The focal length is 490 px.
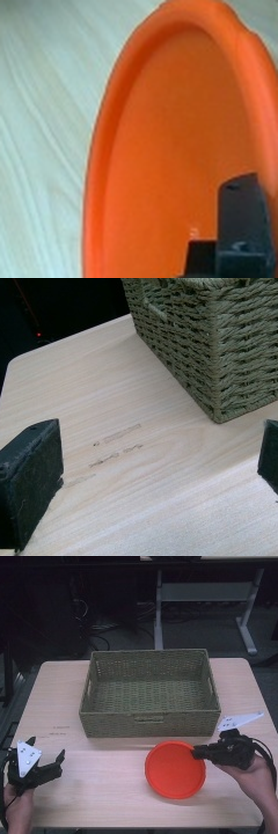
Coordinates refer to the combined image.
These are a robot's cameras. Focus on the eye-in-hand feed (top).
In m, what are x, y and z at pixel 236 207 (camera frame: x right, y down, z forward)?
(0.018, 0.013, 0.088)

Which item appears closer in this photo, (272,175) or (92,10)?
(272,175)

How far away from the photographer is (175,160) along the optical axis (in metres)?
0.206

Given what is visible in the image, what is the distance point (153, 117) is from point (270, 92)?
0.119 m

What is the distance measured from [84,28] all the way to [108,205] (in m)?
0.175

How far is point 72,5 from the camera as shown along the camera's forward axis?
1.305 ft

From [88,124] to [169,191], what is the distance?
0.114 m

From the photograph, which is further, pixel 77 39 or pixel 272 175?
pixel 77 39

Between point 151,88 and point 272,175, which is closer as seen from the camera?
point 272,175

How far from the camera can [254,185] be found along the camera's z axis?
0.097 meters

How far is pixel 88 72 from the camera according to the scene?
341mm

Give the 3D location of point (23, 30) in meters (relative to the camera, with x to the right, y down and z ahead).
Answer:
(-0.086, -0.083, 0.405)

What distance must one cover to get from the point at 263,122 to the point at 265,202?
1.8 cm

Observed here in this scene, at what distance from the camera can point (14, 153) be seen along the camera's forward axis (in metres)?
0.322

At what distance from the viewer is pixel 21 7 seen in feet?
1.401

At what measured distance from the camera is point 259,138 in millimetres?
97

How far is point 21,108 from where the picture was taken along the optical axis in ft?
1.139
